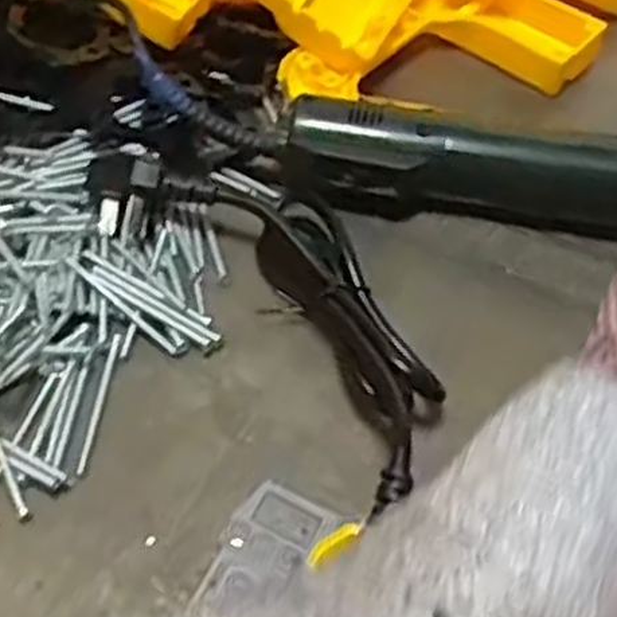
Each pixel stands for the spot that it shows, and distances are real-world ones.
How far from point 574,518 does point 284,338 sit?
0.173 m

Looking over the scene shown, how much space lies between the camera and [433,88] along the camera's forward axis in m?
0.519

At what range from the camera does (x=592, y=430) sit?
26.8 cm

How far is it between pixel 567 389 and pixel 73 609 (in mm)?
178

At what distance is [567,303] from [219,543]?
0.583 ft

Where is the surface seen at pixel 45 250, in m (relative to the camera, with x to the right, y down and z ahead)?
(-0.114, -0.025, 0.406)

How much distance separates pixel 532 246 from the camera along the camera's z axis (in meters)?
0.438

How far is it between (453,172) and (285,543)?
18.0 centimetres

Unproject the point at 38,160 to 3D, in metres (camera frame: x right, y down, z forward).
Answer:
(-0.125, -0.068, 0.432)

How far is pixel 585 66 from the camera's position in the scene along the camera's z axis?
503mm

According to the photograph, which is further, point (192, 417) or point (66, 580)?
point (192, 417)

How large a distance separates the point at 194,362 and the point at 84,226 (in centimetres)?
7.9

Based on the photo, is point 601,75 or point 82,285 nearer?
point 82,285

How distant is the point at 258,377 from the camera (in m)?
0.390

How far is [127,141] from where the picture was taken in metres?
0.436

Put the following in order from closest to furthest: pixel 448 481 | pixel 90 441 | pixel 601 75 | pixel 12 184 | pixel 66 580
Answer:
pixel 448 481 < pixel 66 580 < pixel 90 441 < pixel 12 184 < pixel 601 75

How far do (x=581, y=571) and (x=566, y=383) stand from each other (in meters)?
0.057

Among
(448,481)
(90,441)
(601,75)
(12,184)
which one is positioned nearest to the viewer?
(448,481)

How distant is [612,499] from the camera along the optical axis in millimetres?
255

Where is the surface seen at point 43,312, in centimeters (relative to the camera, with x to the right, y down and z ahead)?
(-10.9, 0.2, 38.8)

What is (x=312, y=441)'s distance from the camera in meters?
0.372

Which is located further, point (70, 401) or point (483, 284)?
point (483, 284)

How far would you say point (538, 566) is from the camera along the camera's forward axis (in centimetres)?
24.4
